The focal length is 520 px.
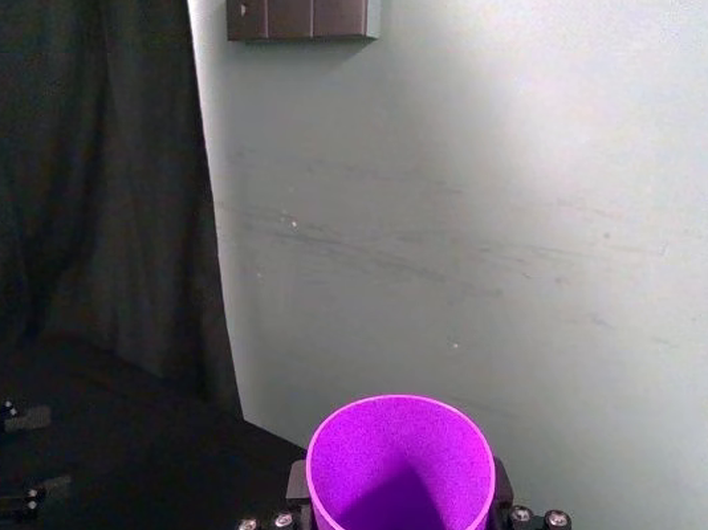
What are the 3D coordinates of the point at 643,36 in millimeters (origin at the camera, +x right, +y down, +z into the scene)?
(319, -251, 575)

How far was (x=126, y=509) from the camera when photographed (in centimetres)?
51.9

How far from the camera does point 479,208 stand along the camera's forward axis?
72.6 cm

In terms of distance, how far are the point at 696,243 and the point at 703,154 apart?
3.92 inches

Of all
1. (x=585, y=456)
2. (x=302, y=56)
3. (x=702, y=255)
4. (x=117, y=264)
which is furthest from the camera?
(x=117, y=264)

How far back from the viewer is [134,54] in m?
0.849

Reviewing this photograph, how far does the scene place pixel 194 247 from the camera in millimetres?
926

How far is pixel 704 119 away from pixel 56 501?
0.722 m

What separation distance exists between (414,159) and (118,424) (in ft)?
1.743

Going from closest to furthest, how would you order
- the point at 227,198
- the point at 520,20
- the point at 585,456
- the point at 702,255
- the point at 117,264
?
the point at 702,255
the point at 520,20
the point at 585,456
the point at 117,264
the point at 227,198

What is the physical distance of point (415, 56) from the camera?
729 millimetres

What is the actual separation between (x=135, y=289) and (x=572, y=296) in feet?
2.385

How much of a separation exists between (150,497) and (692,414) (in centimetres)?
64.5

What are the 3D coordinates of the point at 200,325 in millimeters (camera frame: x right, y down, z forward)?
(-278, 110, 948)

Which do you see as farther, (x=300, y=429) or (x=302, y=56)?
(x=300, y=429)

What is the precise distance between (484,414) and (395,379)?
0.158 meters

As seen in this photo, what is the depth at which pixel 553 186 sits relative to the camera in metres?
0.665

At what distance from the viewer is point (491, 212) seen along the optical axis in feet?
2.355

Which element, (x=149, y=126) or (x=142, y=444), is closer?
(x=142, y=444)

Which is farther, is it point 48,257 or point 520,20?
point 48,257

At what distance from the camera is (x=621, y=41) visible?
1.930 ft

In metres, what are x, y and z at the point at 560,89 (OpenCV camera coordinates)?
(0.250, -0.213, 0.635)

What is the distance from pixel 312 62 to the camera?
82.3 centimetres
